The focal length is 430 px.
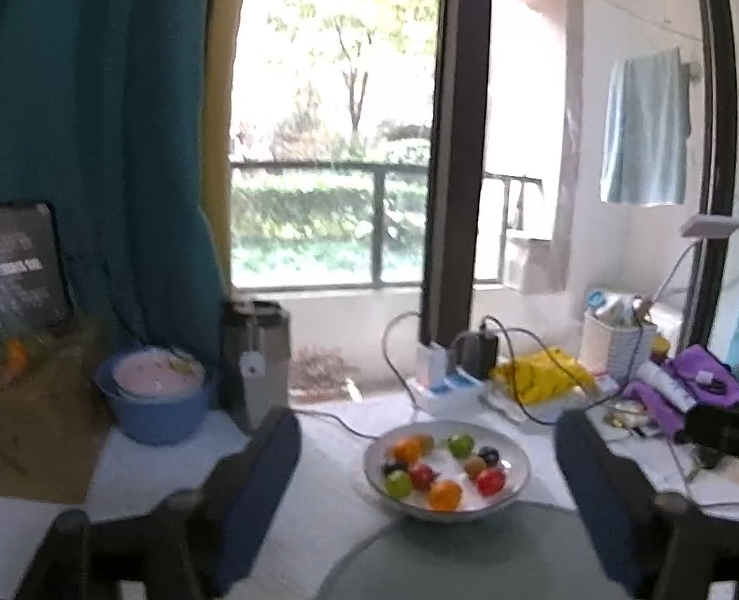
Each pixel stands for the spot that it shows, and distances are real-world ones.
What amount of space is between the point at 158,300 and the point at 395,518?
1.312 ft

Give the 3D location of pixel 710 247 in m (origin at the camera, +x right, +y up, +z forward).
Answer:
(0.922, 0.151, 0.893)

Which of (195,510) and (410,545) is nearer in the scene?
(195,510)

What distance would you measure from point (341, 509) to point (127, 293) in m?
0.42

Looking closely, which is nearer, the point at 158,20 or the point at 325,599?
the point at 325,599

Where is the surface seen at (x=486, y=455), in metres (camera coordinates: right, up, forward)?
(0.128, -0.175, 0.445)

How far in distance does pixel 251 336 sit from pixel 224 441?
148mm

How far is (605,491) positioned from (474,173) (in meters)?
0.63

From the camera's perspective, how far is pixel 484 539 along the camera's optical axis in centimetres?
34.6

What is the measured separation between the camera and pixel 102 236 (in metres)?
0.52

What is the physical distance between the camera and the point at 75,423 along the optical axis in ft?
1.18

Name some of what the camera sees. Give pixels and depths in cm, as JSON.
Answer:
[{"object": "white plate", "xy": [516, 485], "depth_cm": 39.5}]

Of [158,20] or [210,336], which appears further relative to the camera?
[210,336]

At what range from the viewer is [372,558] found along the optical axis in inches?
13.05

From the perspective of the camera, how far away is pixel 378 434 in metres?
0.54

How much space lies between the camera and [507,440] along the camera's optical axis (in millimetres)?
463

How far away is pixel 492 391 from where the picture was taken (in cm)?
61.2

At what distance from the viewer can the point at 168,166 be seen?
0.42 m
